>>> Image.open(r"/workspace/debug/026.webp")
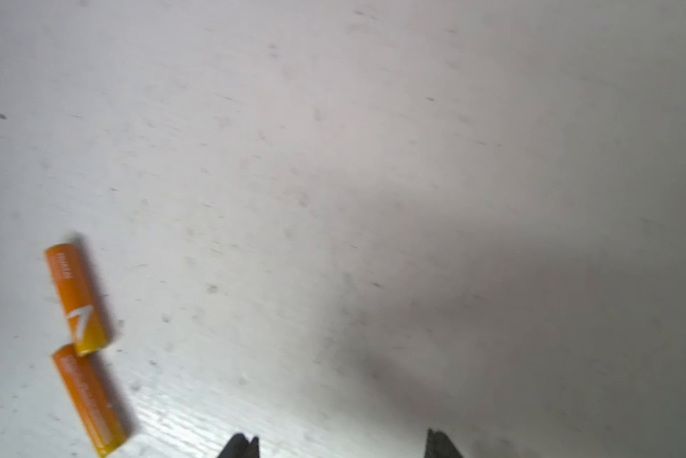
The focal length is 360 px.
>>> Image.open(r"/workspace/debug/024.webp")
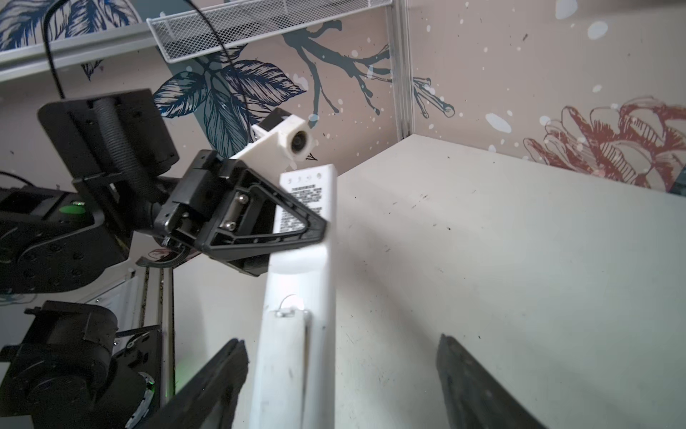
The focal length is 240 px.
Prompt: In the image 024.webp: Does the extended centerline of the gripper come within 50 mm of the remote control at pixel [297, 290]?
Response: Yes.

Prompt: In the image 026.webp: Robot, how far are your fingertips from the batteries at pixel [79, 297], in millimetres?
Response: Around 117 mm.

